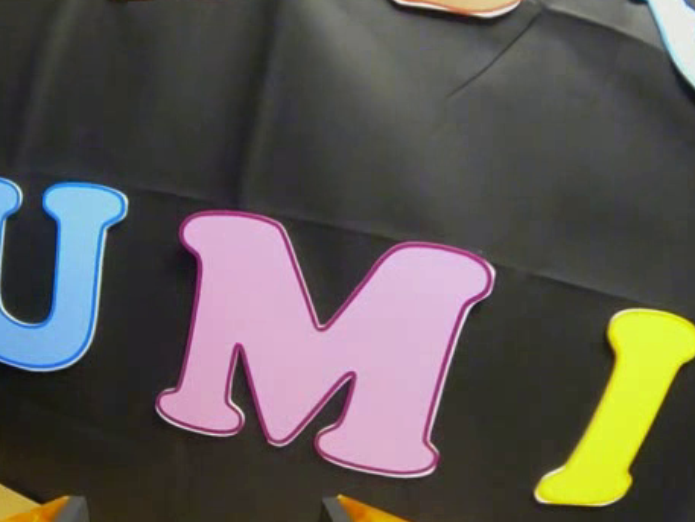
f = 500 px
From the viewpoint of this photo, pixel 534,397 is 0.516 m away.
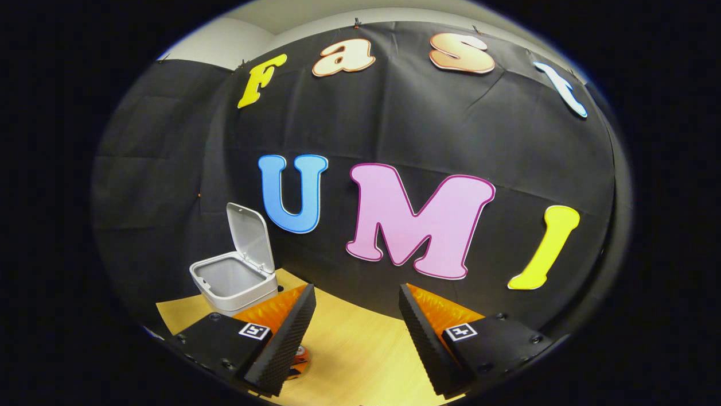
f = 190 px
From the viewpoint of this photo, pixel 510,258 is 0.325 m away.
